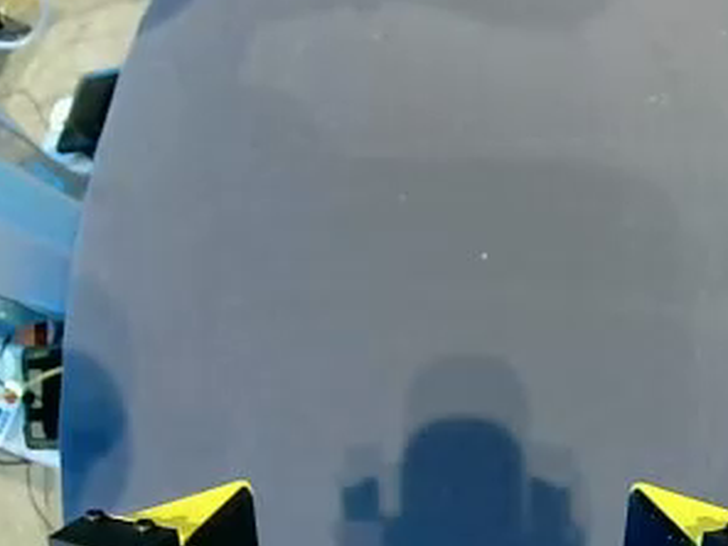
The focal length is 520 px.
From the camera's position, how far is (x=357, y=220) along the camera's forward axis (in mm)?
318

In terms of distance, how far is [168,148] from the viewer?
1.200ft

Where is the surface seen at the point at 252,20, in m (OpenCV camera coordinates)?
(-0.097, -0.205, 0.382)

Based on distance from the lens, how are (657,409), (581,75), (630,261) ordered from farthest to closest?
1. (581,75)
2. (630,261)
3. (657,409)

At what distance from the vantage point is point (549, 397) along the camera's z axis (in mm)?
268

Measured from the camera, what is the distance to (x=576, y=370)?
0.880ft

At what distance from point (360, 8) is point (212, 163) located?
16.0cm

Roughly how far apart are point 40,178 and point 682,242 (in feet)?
2.468

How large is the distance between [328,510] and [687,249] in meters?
0.267

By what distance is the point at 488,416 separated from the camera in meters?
0.273

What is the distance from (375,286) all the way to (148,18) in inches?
13.55

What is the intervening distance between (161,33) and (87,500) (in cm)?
38.3

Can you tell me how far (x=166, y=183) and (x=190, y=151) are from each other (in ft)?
0.095

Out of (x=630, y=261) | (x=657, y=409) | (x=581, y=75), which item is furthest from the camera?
(x=581, y=75)

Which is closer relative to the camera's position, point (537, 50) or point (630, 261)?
point (630, 261)

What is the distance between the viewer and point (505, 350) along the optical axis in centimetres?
28.0

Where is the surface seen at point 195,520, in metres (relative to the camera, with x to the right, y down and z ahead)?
(-0.034, 0.046, 0.088)

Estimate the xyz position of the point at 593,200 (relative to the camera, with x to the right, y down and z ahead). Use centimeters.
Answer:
(13.8, -4.6, 28.9)

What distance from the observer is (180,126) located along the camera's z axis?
1.209ft

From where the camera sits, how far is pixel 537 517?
0.830ft

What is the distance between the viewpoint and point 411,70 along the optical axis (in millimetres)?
338

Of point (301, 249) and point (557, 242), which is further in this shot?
point (301, 249)

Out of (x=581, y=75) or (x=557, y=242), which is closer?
(x=557, y=242)
